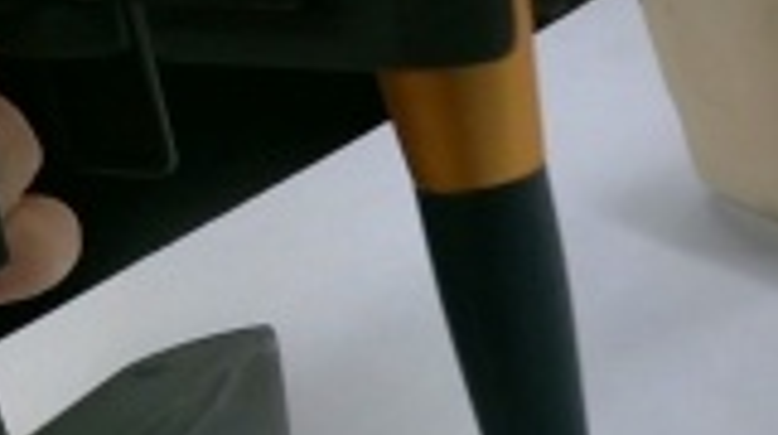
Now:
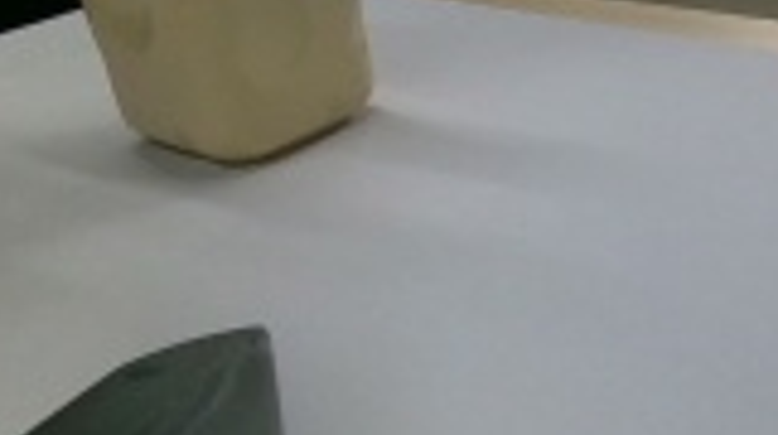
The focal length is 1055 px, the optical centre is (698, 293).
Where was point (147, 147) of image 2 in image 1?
[726, 205]
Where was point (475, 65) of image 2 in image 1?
out of view
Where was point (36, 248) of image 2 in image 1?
[640, 367]
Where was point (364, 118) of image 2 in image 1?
out of view
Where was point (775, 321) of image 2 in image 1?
out of view
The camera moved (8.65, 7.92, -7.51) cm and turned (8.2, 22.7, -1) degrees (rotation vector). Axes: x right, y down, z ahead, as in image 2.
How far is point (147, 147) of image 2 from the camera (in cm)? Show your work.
Same point in image 1: (726, 205)
Lens distortion: small
Corrected for the turn = (726, 205) rotated by (-8.2, -22.7, 1) degrees = (289, 354)
Shift in y = 354 - 147 = 207 px
Pixels from centre = 354 - 293 = 61 px
Depth = (focal length * move down - pixels from centre * move ahead) / shift = (1055 * 7.92 - 61 * (-7.51)) / 207 = (8355.6 - (-458.11)) / 207 = 8813.71 / 207 = 42.6 cm
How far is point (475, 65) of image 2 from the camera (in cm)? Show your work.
Same point in image 1: out of view, so can't triangulate
Depth ~ 49.0 cm
